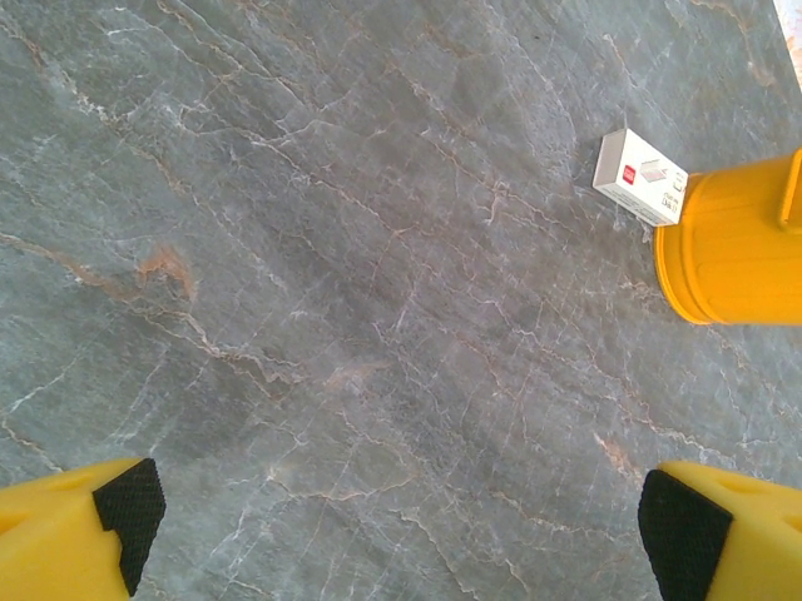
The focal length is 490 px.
Q1. To set a cup down right next to the yellow cup at pixel <728, 263>, which side of the image should it go on, right or left?
A1. Right.

Q2. Which side of the frame, left or right, holds the small white box at pixel <633, 175>?
A2. Right.

